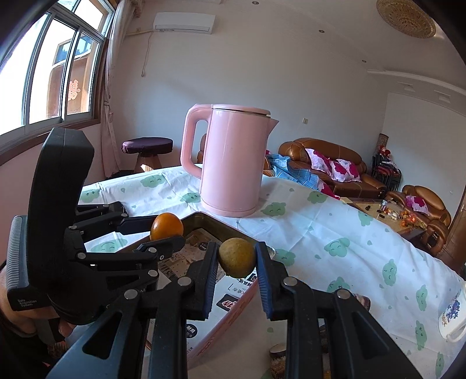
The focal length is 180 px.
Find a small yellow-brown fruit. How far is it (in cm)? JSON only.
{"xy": [236, 254], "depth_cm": 10.5}
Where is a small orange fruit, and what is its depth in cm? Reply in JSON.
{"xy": [167, 225], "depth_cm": 17.0}
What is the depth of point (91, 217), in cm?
13.7
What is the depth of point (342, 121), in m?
2.697
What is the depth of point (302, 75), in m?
2.175
